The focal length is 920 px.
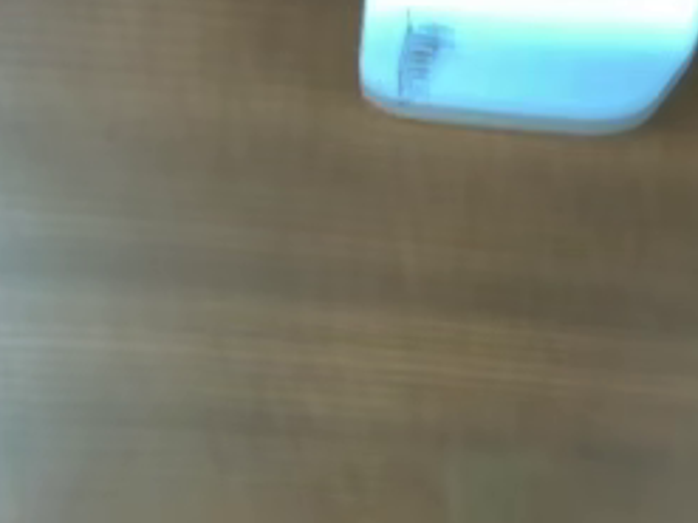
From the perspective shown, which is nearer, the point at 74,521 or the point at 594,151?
the point at 74,521

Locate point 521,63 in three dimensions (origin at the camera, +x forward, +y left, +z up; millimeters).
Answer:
(254, -48, 55)

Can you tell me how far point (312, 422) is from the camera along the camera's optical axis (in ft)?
0.909

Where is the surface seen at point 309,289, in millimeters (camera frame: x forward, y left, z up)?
(283, 12, -9)

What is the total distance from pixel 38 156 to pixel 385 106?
10.9 cm

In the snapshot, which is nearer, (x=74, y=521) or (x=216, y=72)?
(x=74, y=521)

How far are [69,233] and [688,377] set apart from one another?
196 millimetres

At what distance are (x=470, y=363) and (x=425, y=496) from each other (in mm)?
42

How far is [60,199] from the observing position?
0.285m

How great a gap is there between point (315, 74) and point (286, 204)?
43 mm

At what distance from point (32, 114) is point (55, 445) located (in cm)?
10.2

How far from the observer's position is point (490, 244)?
286 mm

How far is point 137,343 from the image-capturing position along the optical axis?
0.279 m

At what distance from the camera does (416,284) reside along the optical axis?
0.284 m

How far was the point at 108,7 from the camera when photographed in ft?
0.966

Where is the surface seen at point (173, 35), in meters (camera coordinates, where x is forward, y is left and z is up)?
(0.294, 0.055, 0.071)

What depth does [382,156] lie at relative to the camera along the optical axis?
0.290 metres

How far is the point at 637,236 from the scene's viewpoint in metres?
0.288

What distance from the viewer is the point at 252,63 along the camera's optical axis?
29.3 cm
